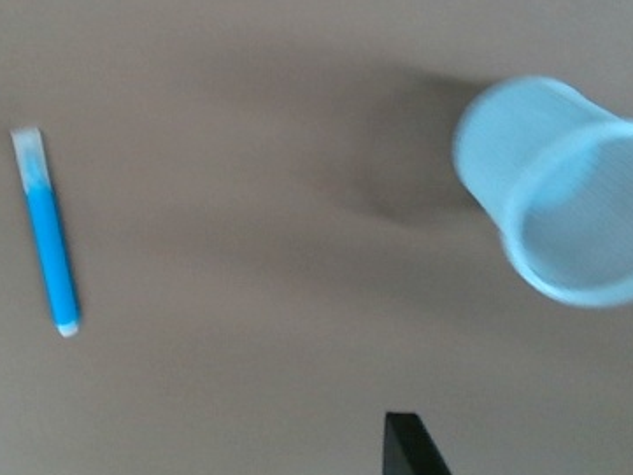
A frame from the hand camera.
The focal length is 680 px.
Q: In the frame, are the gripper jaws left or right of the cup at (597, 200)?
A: Left.
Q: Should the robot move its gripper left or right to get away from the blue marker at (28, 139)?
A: Right.
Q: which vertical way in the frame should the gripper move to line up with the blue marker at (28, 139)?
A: Up.
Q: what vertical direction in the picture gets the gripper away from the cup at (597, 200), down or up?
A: Down.
